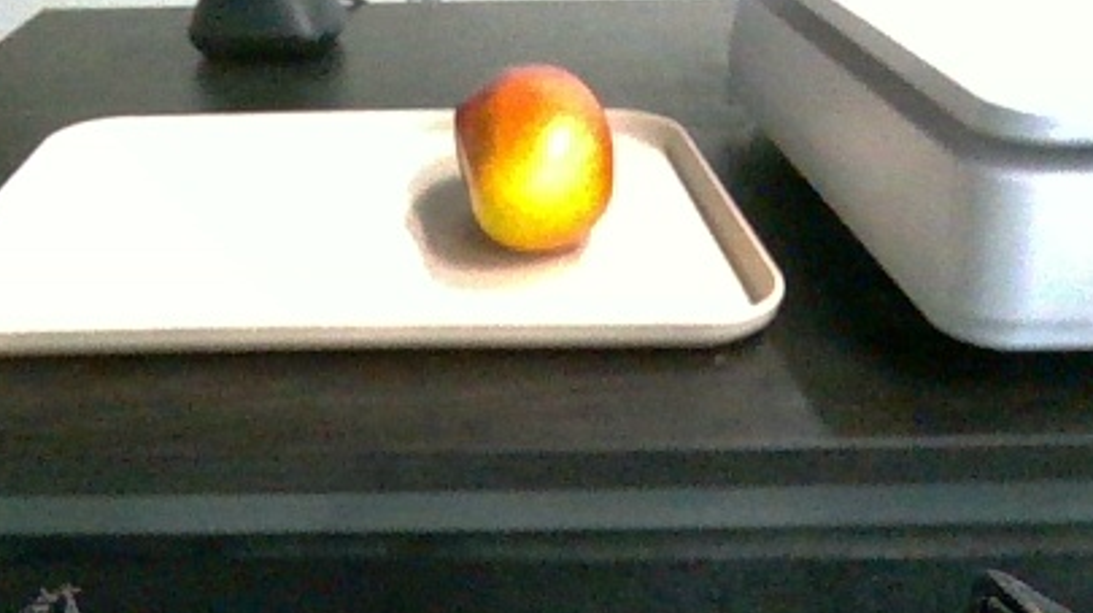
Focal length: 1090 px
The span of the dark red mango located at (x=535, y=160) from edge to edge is 5.8 cm.
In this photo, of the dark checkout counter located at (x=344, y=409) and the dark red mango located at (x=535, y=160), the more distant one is the dark red mango.
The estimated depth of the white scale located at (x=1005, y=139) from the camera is 30.0 cm.
